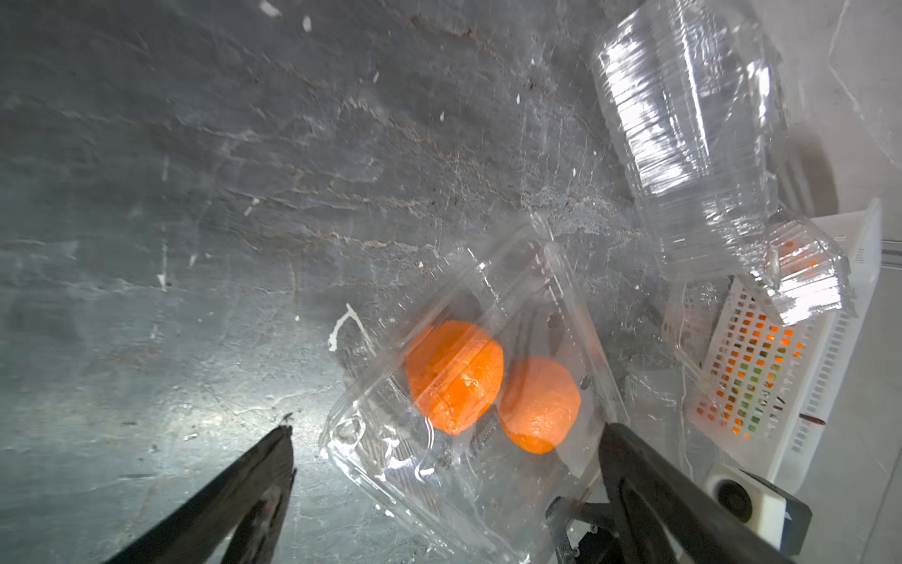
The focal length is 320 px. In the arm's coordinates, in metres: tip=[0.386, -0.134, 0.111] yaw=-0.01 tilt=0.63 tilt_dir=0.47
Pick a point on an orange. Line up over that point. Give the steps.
Orange: at (455, 361)
Where the gripper would land: (356, 338)
Error right in the picture ≈ 0.045 m
Error up in the picture ≈ -0.013 m
Picture right, in the arm's axes = (cos(yaw), sin(yaw)) = (cos(-0.01), sin(-0.01)) = (1.000, -0.010)
Picture up, in the arm's axes = (-sin(yaw), cos(yaw)) = (0.010, 1.000)
Move = error right * picture right + error up * picture up = 0.045 * (1.000, -0.010) + (-0.013) * (0.010, 1.000) = (0.045, -0.013) m
New position = tip + move = (0.386, -0.134) + (0.045, -0.013) = (0.431, -0.147) m
Length of the move = sqrt(0.045^2 + (-0.013)^2) = 0.047 m
Lined up already (within 0.02 m)? 0.047 >= 0.02, so no
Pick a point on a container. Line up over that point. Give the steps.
Container: at (465, 486)
Where the gripper would land: (356, 338)
Error right in the picture ≈ 0.076 m
Error up in the picture ≈ -0.132 m
Picture right, in the arm's axes = (cos(yaw), sin(yaw)) = (cos(-0.01), sin(-0.01)) = (1.000, -0.010)
Picture up, in the arm's axes = (-sin(yaw), cos(yaw)) = (0.010, 1.000)
Move = error right * picture right + error up * picture up = 0.076 * (1.000, -0.010) + (-0.132) * (0.010, 1.000) = (0.075, -0.133) m
New position = tip + move = (0.386, -0.134) + (0.075, -0.133) = (0.461, -0.267) m
Length of the move = sqrt(0.075^2 + (-0.133)^2) = 0.153 m
Lined up already (within 0.02 m)? 0.153 >= 0.02, so no
